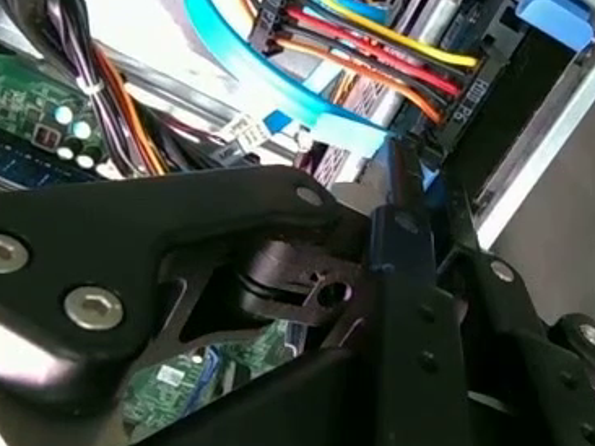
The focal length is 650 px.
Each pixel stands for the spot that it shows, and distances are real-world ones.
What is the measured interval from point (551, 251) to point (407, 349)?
185mm

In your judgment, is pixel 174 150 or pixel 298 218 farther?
pixel 174 150

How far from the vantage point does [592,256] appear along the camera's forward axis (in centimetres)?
21.8

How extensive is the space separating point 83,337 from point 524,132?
0.12 meters

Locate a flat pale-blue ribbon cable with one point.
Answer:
(231, 25)

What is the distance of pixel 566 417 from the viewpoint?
8.1 centimetres

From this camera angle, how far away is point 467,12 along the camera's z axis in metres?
0.15

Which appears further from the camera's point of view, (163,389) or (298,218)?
(163,389)

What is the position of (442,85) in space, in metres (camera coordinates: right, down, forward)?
(0.033, -0.031, 0.142)

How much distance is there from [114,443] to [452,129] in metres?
0.10

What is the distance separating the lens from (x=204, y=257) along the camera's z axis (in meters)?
0.10

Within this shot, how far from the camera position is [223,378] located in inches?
13.12

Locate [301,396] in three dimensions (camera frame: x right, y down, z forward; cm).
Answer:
(0.1, 2.1, 8.0)

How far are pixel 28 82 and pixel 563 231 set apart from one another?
23.9 cm

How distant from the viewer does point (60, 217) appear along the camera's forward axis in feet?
0.27

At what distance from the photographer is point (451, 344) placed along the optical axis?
87mm

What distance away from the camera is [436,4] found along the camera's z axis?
153mm

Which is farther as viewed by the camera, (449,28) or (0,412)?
(449,28)
